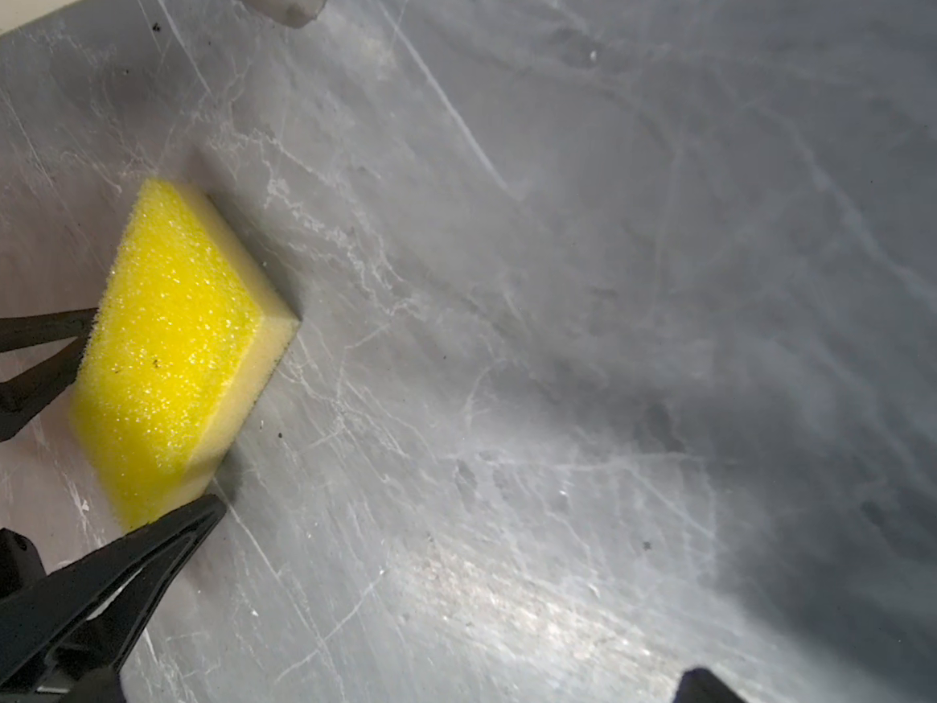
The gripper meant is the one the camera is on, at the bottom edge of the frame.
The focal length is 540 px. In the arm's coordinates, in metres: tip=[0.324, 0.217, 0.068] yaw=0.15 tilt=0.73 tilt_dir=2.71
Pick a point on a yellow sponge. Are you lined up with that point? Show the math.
Yellow sponge: at (195, 325)
Spot straight below the gripper: (528, 582)
Error right in the image ≈ -0.107 m
Error up in the image ≈ 0.063 m
Image right, in the arm's axes = (cos(yaw), sin(yaw)) = (cos(0.15), sin(0.15)) = (0.989, 0.149)
Image up, in the arm's axes = (-sin(yaw), cos(yaw)) = (-0.149, 0.989)
Move = error right * image right + error up * image up = -0.107 * (0.989, 0.149) + 0.063 * (-0.149, 0.989) = (-0.115, 0.046) m
New position = tip + move = (0.324, 0.217) + (-0.115, 0.046) = (0.209, 0.263) m
Length of the move = sqrt((-0.115)^2 + 0.046^2) = 0.124 m
Lined up (within 0.02 m)? 0.124 >= 0.02, so no
